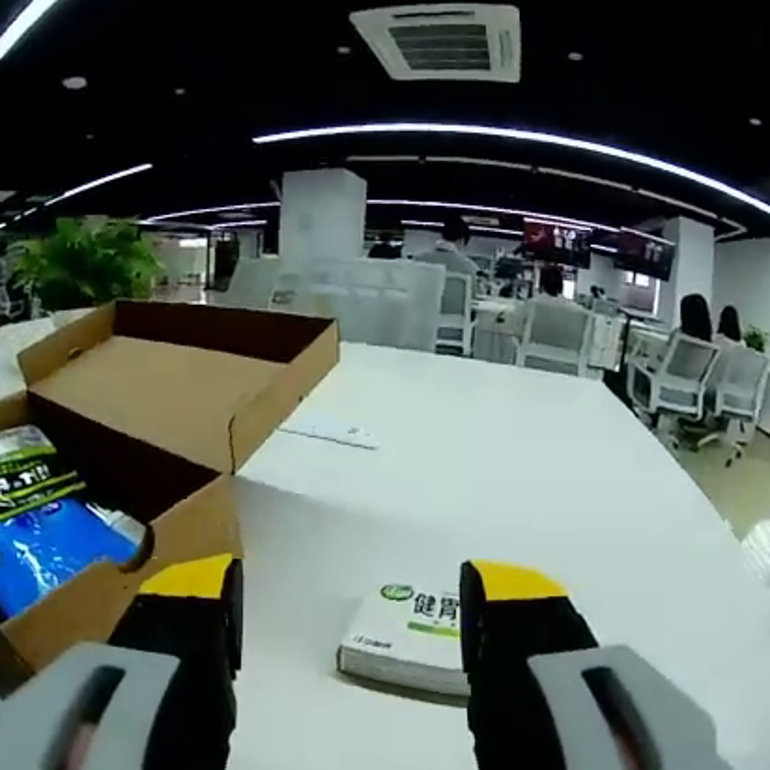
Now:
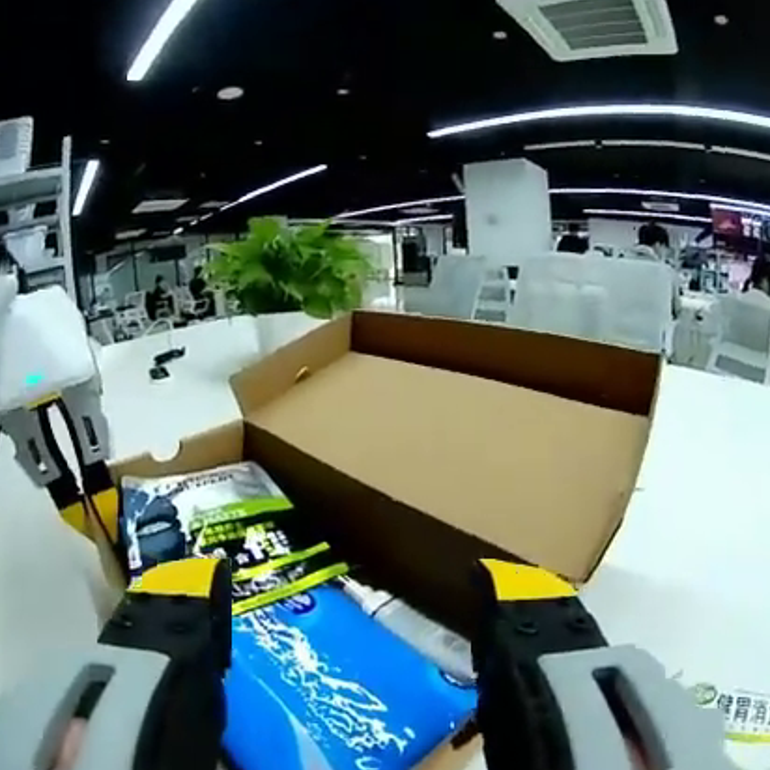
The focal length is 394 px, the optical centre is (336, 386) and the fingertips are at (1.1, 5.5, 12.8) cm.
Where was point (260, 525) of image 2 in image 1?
[32, 463]
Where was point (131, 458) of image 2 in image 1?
out of view
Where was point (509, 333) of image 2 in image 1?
[233, 312]
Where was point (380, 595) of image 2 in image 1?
[116, 513]
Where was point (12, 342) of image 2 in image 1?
out of view
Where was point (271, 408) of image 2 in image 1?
[49, 380]
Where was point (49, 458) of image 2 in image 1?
out of view
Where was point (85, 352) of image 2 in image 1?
out of view
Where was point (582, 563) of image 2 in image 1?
[234, 461]
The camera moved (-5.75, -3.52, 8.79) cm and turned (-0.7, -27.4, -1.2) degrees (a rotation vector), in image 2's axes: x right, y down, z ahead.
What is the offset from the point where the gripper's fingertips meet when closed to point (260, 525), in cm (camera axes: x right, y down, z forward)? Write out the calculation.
Same point in image 1: (32, 463)
Lens distortion: too large to triangulate
Depth ~ 23.9 cm
Right of the camera ~ -4.9 cm
Down from the camera ~ 8.9 cm
Offset = (right, down, depth) - fingertips = (-4.9, 8.9, 23.9) - (1.1, 5.5, 12.8) = (-6.0, 3.4, 11.1) cm
Between the fingers? no
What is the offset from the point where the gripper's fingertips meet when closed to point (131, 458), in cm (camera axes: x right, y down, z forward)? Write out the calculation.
Same point in image 1: out of view, so can't triangulate
Depth ~ 27.8 cm
Right of the camera ~ -16.3 cm
Down from the camera ~ 5.7 cm
Offset = (right, down, depth) - fingertips = (-16.3, 5.7, 27.8) - (1.1, 5.5, 12.8) = (-17.4, 0.2, 15.0) cm
Between the fingers? no
